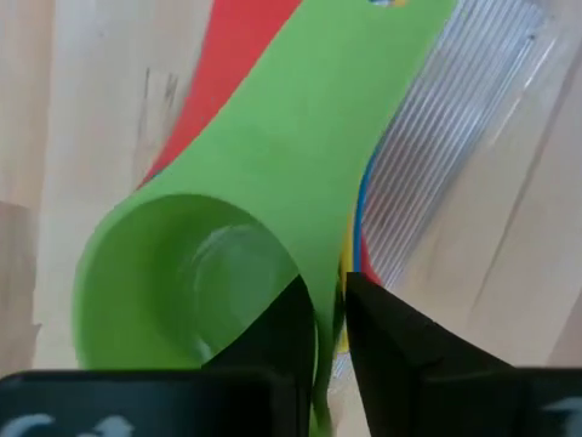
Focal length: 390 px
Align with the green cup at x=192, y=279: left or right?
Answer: The green cup at x=192, y=279? left.
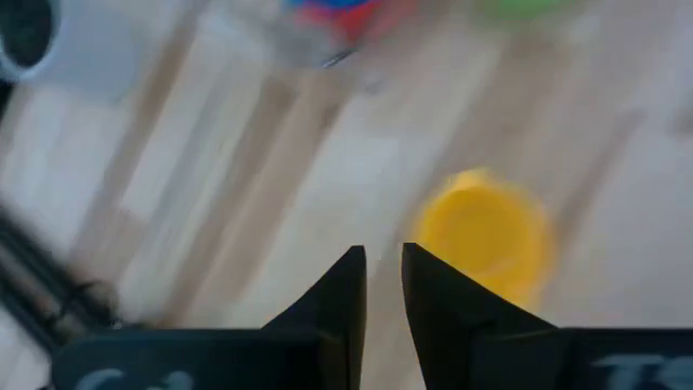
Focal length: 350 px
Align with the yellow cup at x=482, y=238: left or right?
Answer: The yellow cup at x=482, y=238? right.
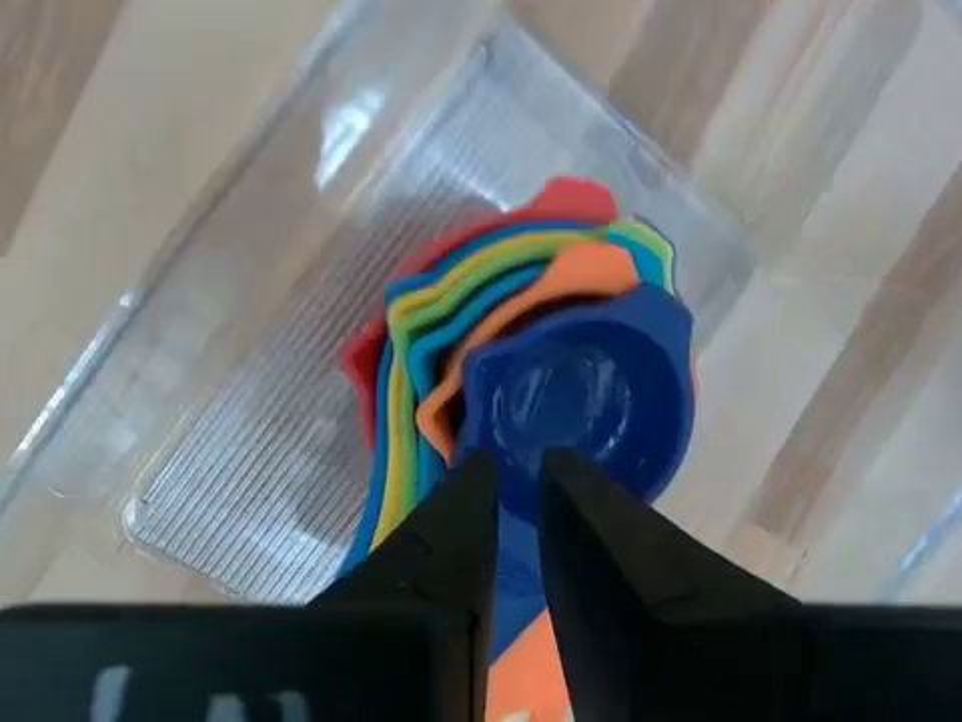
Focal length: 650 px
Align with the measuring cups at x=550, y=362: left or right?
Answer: The measuring cups at x=550, y=362? right.
